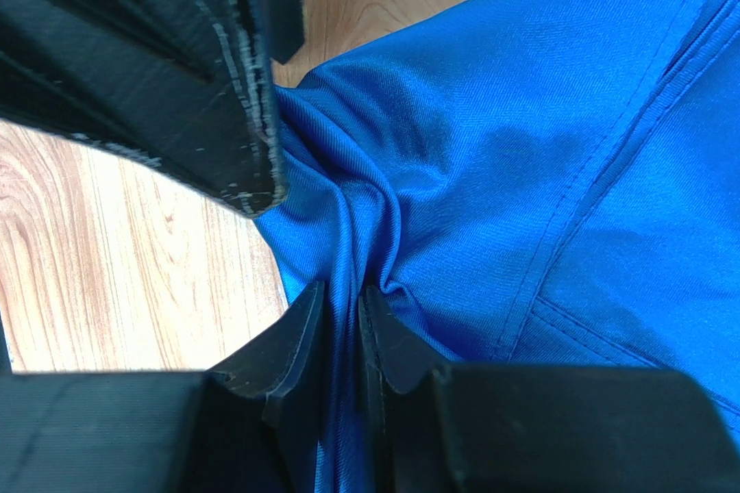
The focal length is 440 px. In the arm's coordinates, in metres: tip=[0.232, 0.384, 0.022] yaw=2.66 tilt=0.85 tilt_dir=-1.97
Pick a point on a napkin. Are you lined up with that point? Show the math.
Napkin: pixel (544, 175)
Spot straight below the gripper: (337, 295)
Error right in the image ≈ 0.068 m
Error up in the image ≈ 0.039 m
Image right, in the arm's axes = (cos(yaw), sin(yaw)) = (cos(2.66), sin(2.66)) = (-0.886, 0.463)
Image up, in the arm's axes = (-sin(yaw), cos(yaw)) = (-0.463, -0.886)
Move = error right × image right + error up × image up = 0.068 × (-0.886, 0.463) + 0.039 × (-0.463, -0.886) = (-0.078, -0.003) m
Target = tip + move = (0.232, 0.384) + (-0.078, -0.003) = (0.154, 0.381) m
Distance to move = √((-0.078)² + (-0.003)²) = 0.078 m
Lined up (within 0.02 m)? 0.078 ≥ 0.02, so no
